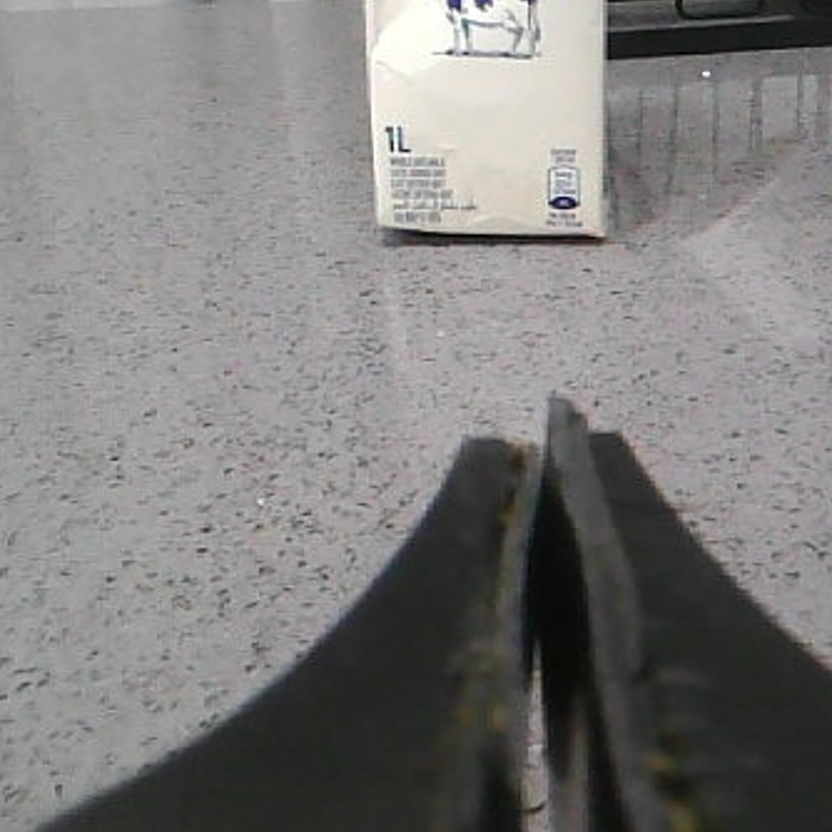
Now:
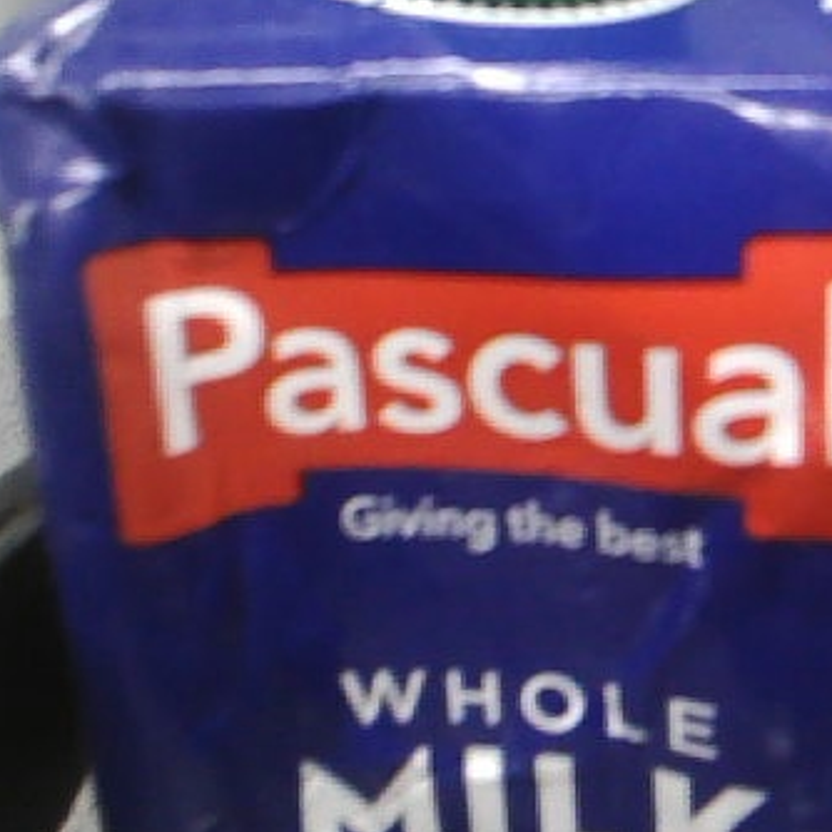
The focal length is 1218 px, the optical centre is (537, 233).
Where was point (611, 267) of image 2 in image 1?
out of view
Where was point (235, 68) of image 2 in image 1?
out of view
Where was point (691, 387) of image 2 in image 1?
out of view
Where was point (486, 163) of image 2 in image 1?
out of view
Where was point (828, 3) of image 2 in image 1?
out of view
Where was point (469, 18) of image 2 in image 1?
out of view
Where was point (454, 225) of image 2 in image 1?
out of view
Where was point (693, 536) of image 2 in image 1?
out of view
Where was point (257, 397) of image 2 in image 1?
out of view
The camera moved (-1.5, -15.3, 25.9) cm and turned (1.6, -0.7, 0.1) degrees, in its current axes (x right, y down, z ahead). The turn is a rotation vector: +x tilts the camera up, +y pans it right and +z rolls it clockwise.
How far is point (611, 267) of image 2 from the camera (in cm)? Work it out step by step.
Match in image 1: out of view, so can't triangulate
Estimated depth ≈ 6.5 cm
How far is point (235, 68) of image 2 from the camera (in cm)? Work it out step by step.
Match in image 1: out of view, so can't triangulate
Estimated depth ≈ 6.3 cm
